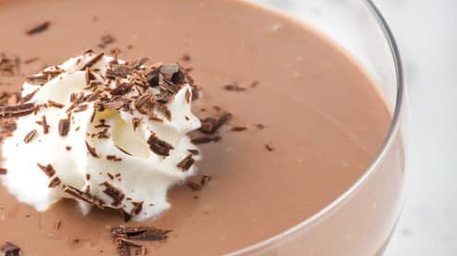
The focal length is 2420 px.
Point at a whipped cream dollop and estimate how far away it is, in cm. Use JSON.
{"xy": [103, 135], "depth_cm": 41.1}
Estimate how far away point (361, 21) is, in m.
0.439
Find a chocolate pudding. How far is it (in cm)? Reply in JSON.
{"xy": [109, 251], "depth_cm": 40.4}
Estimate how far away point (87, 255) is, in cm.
40.4
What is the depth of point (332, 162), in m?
0.422
